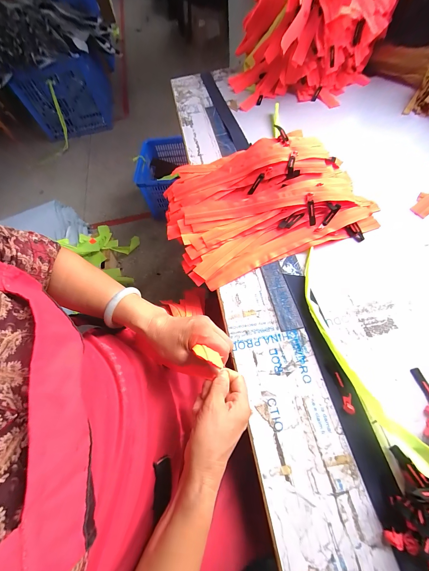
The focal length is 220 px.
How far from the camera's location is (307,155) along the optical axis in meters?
0.444

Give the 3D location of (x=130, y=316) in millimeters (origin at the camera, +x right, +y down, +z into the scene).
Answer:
(-120, 44, 309)

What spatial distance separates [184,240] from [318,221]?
10.76 inches

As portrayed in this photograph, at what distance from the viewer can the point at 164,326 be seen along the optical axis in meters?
0.299

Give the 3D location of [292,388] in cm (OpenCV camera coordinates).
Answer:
(11.8, 15.6, 32.9)

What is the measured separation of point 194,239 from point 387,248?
381mm

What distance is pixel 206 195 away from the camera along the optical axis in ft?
1.561

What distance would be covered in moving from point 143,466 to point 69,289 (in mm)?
253

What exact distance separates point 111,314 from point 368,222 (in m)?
0.515

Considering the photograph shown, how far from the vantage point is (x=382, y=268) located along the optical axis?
41.0cm

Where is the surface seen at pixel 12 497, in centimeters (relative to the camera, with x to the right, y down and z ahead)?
(-12.5, 13.2, 13.5)

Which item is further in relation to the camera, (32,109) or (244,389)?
(32,109)

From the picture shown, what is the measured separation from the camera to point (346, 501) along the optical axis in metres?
0.268

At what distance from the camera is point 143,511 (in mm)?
249

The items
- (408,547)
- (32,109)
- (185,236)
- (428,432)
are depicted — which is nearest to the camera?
(408,547)

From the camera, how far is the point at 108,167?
185.7 cm

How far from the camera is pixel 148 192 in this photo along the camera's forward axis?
131.8 cm

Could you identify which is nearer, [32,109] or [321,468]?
[321,468]

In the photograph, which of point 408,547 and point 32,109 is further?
point 32,109

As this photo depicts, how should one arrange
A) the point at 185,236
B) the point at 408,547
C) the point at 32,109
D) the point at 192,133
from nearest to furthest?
the point at 408,547 → the point at 185,236 → the point at 192,133 → the point at 32,109

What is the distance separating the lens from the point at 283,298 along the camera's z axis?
0.391 meters

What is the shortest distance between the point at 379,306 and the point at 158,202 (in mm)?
1289

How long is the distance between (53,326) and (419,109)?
0.951m
